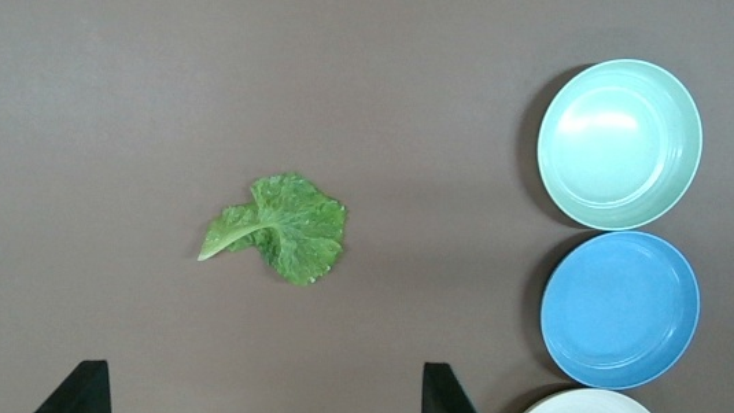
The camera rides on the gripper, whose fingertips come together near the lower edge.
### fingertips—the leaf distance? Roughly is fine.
18 inches

